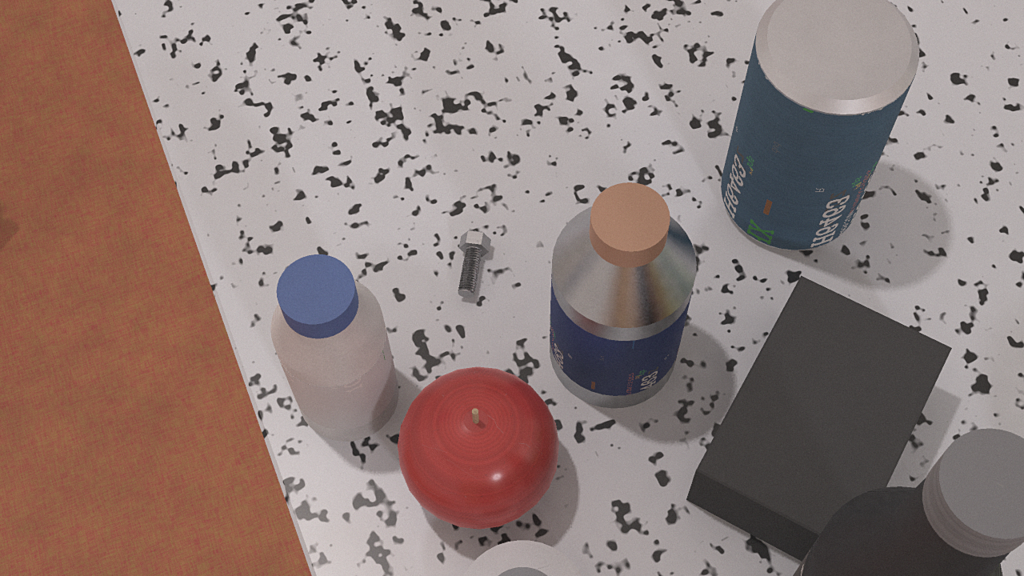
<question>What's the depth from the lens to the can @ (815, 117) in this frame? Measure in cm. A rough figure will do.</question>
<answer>55 cm.</answer>
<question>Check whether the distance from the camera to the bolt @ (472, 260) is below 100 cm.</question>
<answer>Yep.</answer>
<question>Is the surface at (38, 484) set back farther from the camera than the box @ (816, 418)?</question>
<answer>Yep.</answer>
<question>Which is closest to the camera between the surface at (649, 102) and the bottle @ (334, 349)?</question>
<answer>The bottle @ (334, 349).</answer>
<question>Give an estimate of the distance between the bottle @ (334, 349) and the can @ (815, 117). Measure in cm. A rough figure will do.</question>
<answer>21 cm.</answer>
